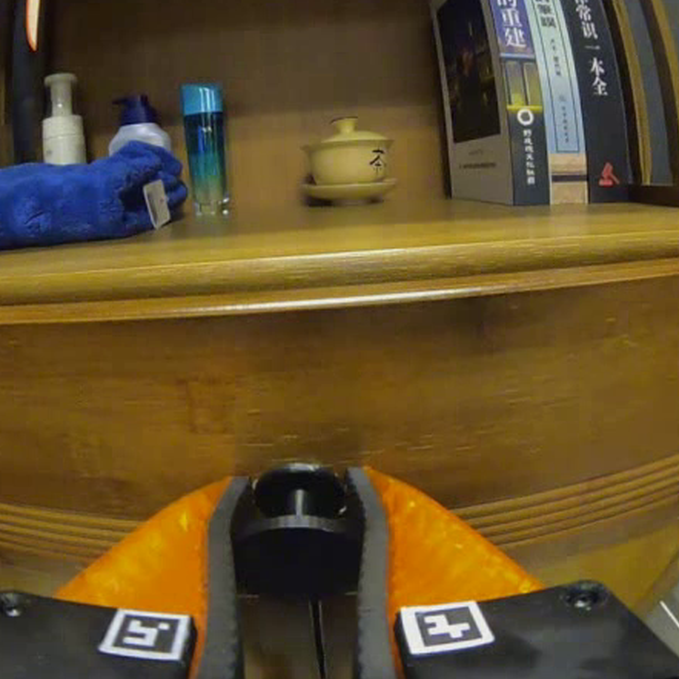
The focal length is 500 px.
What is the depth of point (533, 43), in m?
0.34
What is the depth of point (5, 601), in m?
0.06
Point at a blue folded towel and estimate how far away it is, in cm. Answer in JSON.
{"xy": [49, 200], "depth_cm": 31.1}
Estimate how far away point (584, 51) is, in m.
0.34
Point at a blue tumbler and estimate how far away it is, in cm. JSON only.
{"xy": [205, 146], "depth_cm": 53.0}
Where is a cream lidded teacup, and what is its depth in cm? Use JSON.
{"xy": [351, 157], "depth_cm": 48.3}
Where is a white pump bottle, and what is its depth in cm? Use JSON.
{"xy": [62, 120], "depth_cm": 50.8}
